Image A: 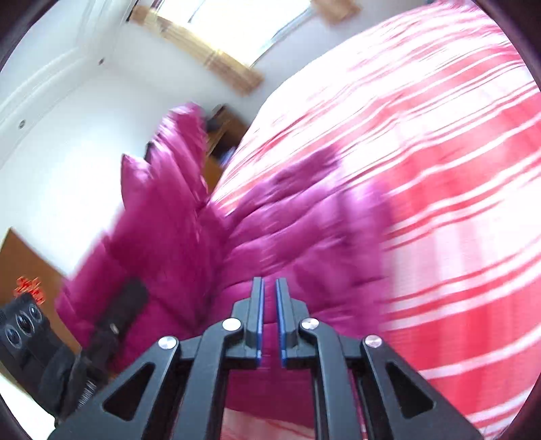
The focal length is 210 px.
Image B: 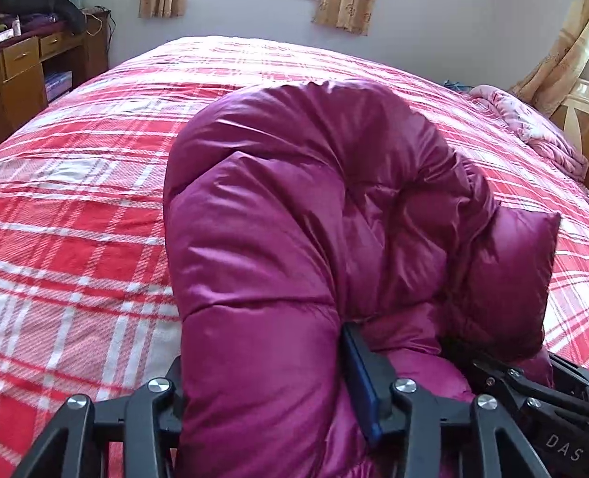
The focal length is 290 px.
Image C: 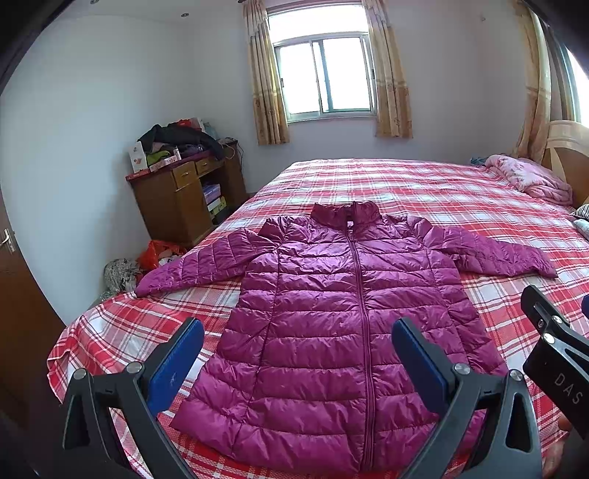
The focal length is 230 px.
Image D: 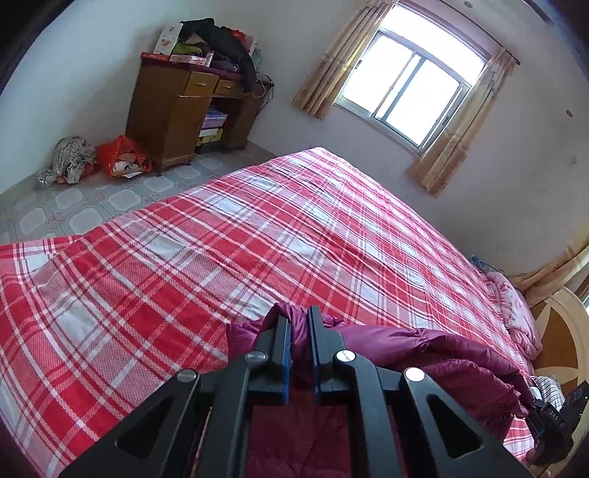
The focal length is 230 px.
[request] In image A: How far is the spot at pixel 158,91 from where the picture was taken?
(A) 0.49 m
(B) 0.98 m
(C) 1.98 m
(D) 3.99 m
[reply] C
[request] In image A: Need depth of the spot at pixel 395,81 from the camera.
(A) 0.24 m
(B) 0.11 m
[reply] A
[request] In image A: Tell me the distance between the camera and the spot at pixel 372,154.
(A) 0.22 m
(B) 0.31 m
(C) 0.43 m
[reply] A
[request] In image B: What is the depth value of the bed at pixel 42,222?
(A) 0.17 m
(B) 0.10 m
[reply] A
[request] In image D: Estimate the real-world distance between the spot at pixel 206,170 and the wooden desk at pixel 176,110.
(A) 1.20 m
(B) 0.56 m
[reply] B
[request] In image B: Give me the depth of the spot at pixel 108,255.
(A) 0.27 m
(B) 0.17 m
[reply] B
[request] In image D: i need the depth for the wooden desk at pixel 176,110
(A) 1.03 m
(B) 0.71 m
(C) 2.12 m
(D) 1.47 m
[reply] A
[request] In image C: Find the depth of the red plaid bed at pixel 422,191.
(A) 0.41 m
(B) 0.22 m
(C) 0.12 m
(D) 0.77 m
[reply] D
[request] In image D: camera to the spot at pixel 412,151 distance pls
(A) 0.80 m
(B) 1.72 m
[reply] B
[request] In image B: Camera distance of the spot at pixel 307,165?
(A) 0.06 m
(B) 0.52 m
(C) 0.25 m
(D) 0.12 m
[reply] D
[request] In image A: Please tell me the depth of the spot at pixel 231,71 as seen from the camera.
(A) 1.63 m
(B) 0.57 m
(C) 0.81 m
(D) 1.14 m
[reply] A
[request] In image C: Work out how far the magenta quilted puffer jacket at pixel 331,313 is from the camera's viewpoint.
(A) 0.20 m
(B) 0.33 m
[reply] B
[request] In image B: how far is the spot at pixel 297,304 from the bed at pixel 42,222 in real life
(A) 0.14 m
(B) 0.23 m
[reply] B
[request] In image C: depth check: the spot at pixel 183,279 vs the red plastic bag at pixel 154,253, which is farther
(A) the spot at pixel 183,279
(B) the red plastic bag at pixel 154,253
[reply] B
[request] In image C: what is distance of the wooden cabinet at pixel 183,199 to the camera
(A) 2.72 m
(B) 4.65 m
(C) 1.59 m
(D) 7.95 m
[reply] C
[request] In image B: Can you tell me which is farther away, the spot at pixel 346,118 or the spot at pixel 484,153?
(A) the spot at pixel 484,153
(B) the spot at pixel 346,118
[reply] A
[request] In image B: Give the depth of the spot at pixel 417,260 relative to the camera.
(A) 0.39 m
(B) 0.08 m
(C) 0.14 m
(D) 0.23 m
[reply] C
